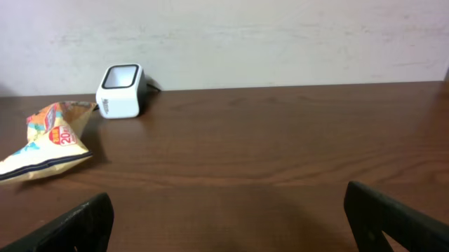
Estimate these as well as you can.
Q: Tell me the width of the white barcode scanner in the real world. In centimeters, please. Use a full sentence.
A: A grasp on the white barcode scanner requires a jaw opening of about 10.3 cm.
